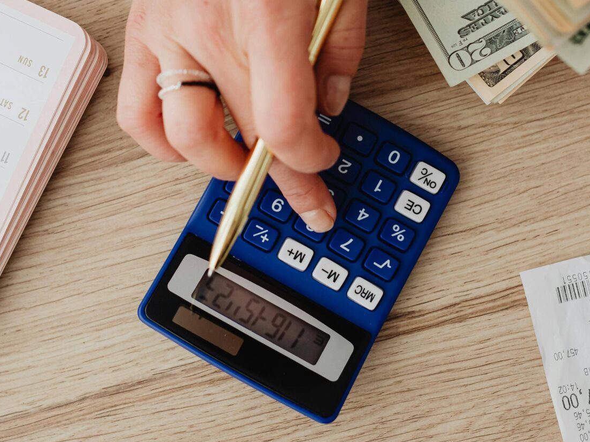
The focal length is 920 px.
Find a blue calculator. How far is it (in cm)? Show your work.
Pixel: (304, 271)
Edge pixels: (203, 358), (436, 151)
Size in pixels = sqrt((436 - 203)^2 + (358 - 151)^2) = 312 px
True size ≈ 11.7 cm
Distance from the camera = focal length * true size / size in pixels = 920 * 11.7 / 312 = 34.5 cm
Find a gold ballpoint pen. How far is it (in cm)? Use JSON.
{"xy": [317, 40], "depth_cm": 30.9}
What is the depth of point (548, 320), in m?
0.345
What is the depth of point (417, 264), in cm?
35.1
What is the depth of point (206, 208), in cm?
34.8
